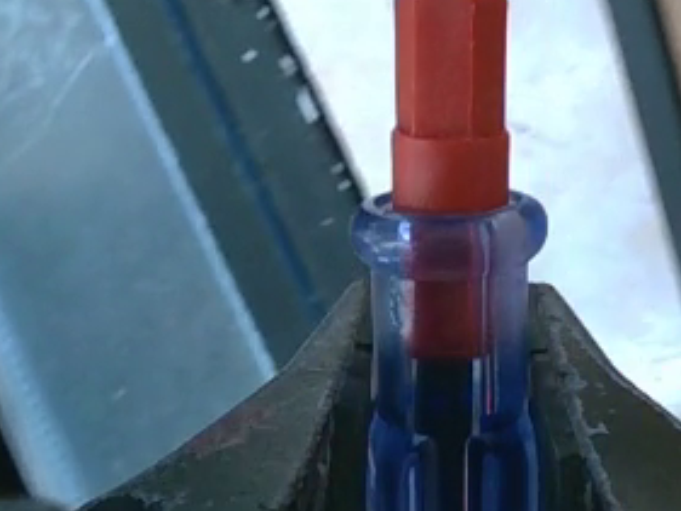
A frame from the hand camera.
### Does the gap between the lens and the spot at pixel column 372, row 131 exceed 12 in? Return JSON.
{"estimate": true}

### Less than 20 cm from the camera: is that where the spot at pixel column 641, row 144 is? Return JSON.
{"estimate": false}

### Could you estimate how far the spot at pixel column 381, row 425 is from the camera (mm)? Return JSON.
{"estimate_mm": 95}

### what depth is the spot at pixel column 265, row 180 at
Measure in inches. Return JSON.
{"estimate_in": 18.7}

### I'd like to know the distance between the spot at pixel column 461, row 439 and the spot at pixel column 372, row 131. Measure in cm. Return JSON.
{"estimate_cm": 30.3}

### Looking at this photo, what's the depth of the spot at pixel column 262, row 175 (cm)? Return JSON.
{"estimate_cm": 47.4}

